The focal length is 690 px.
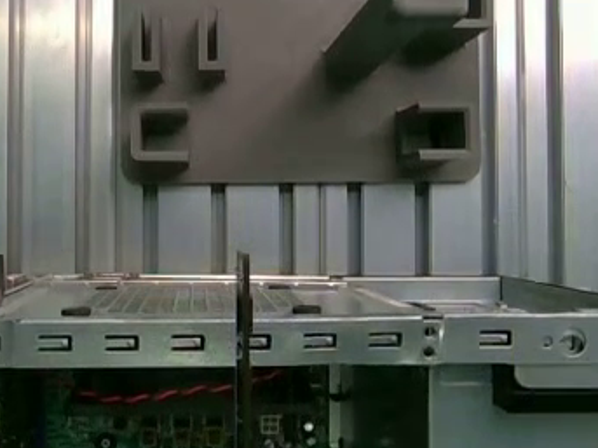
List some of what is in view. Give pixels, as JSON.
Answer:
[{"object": "ram", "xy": [244, 375]}]

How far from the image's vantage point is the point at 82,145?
38.4 cm

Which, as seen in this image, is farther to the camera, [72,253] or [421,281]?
[421,281]

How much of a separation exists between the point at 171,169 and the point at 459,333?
20.0cm

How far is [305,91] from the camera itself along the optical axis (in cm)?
40.1

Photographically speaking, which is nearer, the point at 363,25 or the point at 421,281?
the point at 363,25

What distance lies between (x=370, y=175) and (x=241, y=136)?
0.077 m

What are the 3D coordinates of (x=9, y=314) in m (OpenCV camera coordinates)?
(-0.101, 0.032, 0.232)

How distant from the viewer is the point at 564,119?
1.411ft

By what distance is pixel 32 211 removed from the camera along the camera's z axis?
1.245 ft

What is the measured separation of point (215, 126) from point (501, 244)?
7.10 inches

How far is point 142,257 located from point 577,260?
0.835ft

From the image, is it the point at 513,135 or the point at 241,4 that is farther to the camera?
the point at 513,135

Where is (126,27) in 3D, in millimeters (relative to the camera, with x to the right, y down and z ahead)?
(-99, -113, 384)

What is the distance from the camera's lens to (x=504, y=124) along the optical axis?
425 millimetres

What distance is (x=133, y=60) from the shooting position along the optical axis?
0.364 metres

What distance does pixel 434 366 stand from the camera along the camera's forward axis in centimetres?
25.5

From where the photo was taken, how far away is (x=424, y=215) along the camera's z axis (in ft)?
1.375
